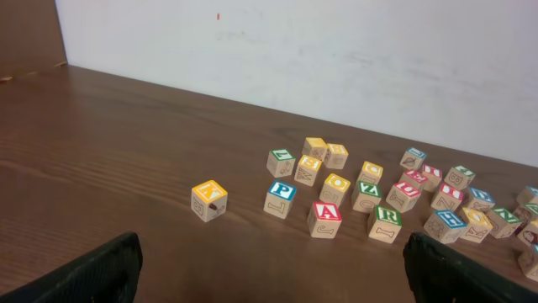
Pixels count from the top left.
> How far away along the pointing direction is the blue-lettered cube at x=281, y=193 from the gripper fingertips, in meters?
0.204 metres.
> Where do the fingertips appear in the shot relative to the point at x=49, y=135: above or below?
Below.
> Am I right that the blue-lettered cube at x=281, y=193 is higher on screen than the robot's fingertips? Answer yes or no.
Yes.
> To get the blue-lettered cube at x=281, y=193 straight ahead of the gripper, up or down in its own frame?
Down.
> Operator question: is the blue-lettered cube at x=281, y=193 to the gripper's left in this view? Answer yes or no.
No
